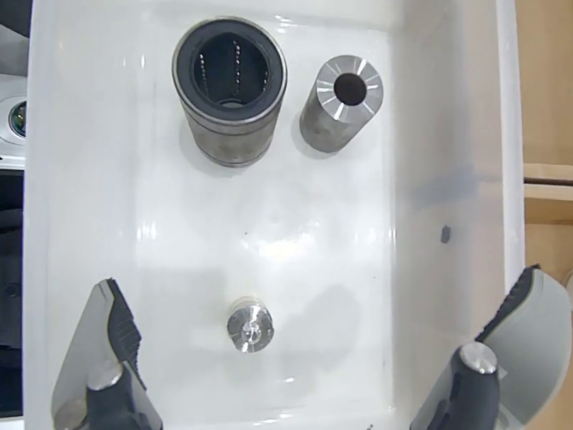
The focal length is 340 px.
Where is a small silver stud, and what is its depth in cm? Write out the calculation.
Pixel: (249, 329)
Endpoints: (237, 300), (262, 349)
Size in pixels = sqrt((262 - 237)**2 + (349 - 300)**2) = 55 px
True size ~ 2.9 cm
Depth = focal length * true size / size in pixels = 340 * 2.9 / 55 = 17.9 cm
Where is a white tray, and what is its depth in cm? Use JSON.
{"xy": [150, 216], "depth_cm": 20.9}
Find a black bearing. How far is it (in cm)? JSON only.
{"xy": [229, 91], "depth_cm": 18.7}
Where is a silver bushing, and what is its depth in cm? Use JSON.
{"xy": [342, 103], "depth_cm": 19.0}
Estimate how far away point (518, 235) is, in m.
0.15
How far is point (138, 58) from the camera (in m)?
0.21
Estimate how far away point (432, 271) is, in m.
0.20
